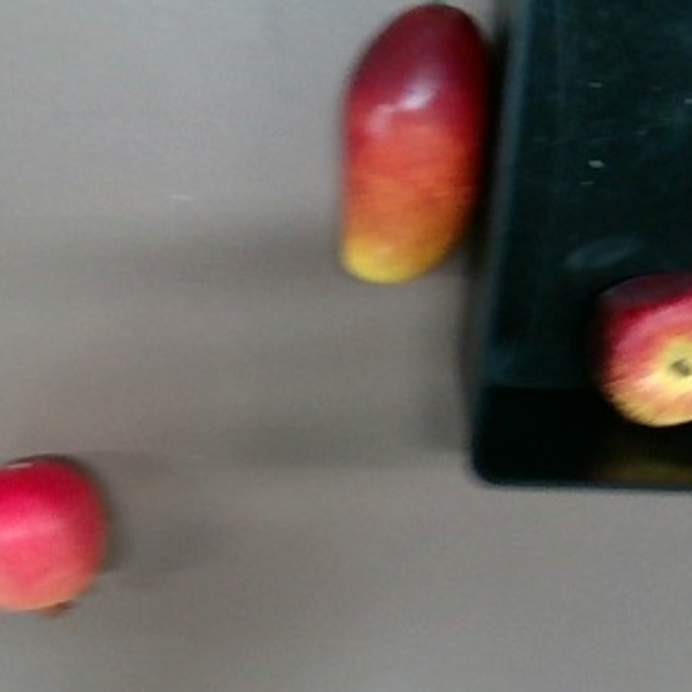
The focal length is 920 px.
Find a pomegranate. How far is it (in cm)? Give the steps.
Position in the image: (29, 532)
Edges: (28, 459), (28, 610)
Size in pixels = 610 − 459 = 151 px
Actual size ≈ 7.8 cm
Depth = focal length × actual size / size in pixels = 920 × 7.8 / 151 = 47.5 cm
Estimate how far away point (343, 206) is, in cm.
41.9
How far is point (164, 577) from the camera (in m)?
0.535
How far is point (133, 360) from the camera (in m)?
0.481
